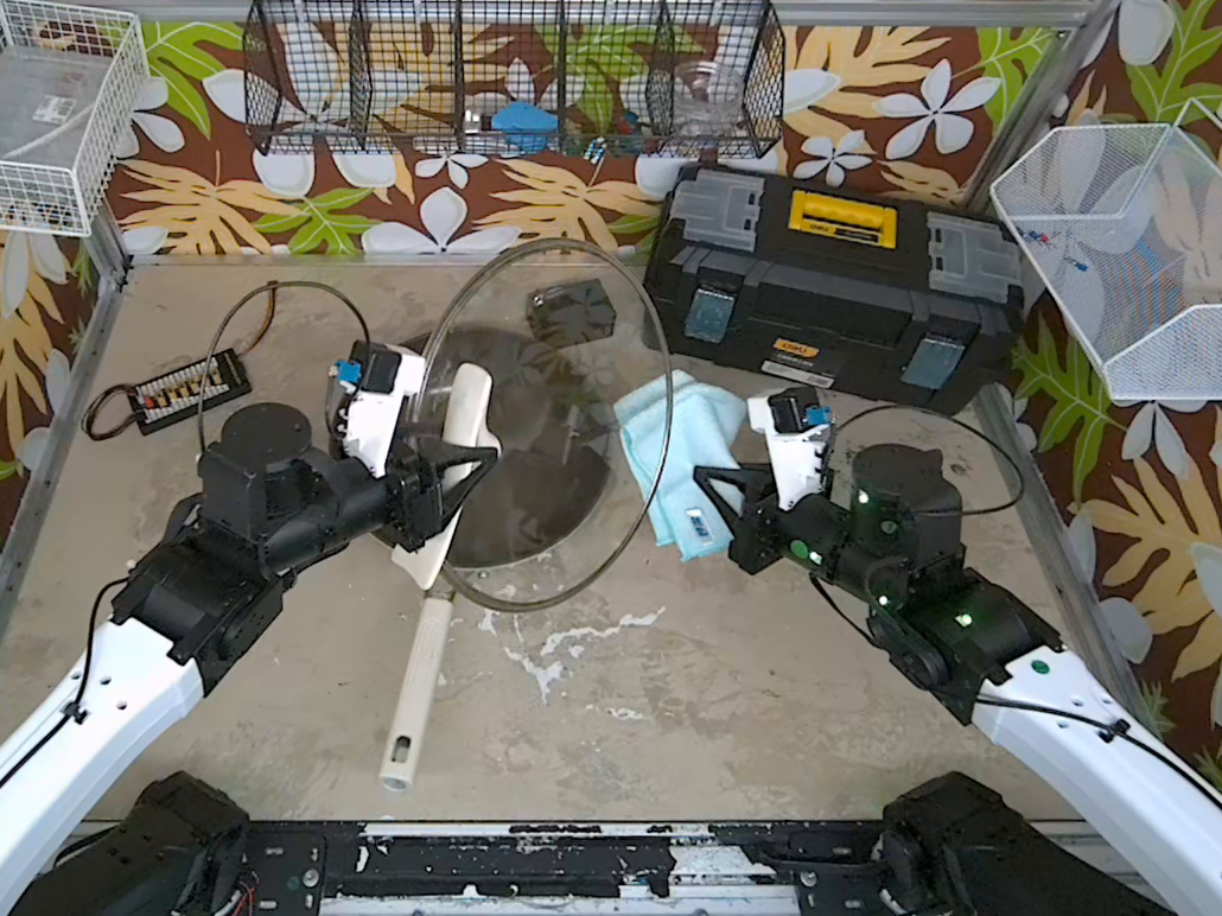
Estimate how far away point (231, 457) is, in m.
0.54
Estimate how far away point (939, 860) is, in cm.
64.6
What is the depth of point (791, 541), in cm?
68.0
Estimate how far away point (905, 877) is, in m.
0.67
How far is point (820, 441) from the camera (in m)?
0.67
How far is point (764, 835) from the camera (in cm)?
78.4
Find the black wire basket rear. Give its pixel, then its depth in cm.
(425, 56), 100.3 cm
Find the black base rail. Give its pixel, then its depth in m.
(834, 871), 0.755 m
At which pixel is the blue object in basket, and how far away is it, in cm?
(527, 126), 96.4 cm
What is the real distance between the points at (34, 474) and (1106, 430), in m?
1.24
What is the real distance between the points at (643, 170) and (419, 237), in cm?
32.8
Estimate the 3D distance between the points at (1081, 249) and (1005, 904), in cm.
71.7
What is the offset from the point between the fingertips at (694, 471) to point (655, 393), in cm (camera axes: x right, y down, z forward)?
-3.2, -6.9, 1.7
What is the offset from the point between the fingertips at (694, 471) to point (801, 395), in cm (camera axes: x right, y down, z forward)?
6.0, -7.4, -9.8
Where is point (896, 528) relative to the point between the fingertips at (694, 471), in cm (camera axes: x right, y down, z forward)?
9.2, 1.2, -18.8
